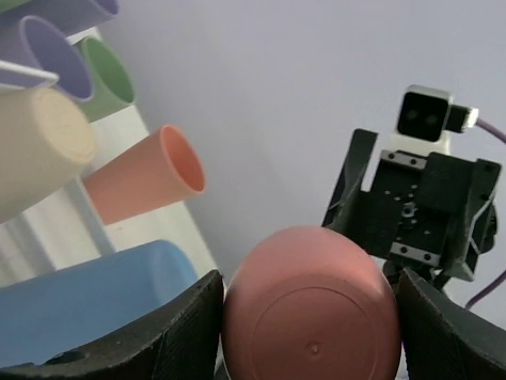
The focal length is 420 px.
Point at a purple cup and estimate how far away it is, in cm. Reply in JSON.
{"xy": [85, 4], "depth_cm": 42.5}
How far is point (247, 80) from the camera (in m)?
0.770
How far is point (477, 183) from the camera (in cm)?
32.8
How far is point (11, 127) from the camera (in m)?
0.238
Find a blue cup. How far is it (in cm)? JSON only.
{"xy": [31, 320], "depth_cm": 25.1}
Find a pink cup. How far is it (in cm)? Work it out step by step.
Position in the image: (159, 173)
Endpoints: (129, 149), (159, 207)
Apparent span = sqrt((159 - 129)**2 + (207 - 149)**2) = 65 px
True span ~ 7.1 cm
Distance = focal length * true span / apparent span = 420 * 7.1 / 65 = 45.9 cm
